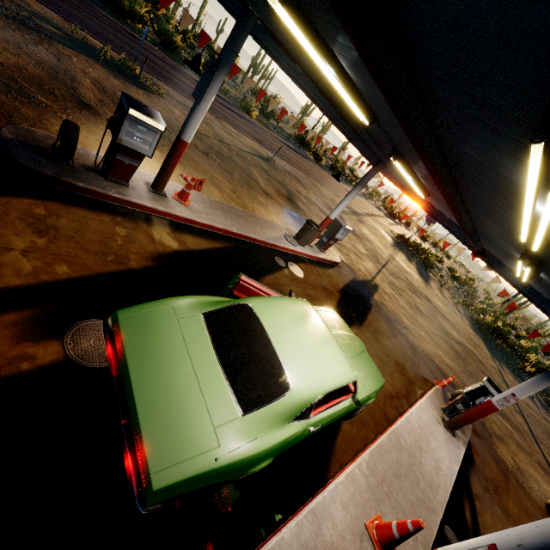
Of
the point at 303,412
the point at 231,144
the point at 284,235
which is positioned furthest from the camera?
the point at 231,144

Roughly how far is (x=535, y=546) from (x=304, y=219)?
13.1 metres

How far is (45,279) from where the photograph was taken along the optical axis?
11.6 ft

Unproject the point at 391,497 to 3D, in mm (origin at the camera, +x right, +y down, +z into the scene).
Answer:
(1881, 3588, 4441)

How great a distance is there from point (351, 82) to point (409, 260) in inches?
1074

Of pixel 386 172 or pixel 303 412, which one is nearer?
pixel 303 412

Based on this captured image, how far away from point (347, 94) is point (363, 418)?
6365 mm

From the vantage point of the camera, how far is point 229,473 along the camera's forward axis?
241cm

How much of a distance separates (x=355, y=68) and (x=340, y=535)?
6.19m

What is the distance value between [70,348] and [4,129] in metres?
4.24

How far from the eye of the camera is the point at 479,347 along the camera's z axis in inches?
802

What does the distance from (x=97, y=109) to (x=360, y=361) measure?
925 cm

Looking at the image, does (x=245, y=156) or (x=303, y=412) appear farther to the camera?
(x=245, y=156)

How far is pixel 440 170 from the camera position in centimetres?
434

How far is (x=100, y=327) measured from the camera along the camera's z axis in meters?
3.54

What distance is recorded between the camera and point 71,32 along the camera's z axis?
400 inches

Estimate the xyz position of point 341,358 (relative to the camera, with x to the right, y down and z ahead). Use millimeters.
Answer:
(945, 1189, 3902)

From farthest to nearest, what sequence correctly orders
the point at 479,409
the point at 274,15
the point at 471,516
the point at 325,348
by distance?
the point at 479,409 > the point at 471,516 > the point at 274,15 > the point at 325,348

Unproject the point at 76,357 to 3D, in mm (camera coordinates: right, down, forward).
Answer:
(-2252, 943, 3127)

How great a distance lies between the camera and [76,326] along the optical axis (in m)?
3.36

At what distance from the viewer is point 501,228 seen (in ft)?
16.9

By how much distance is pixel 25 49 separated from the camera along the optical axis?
7.29 metres

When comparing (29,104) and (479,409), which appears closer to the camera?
(29,104)
